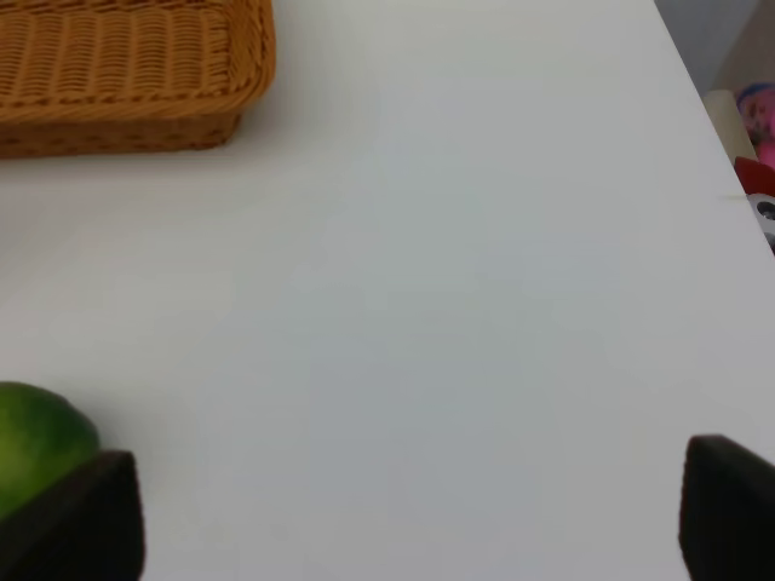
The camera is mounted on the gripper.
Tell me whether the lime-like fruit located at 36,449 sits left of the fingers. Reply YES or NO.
YES.
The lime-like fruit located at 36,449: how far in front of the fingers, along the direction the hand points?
Estimated 0.167 meters.
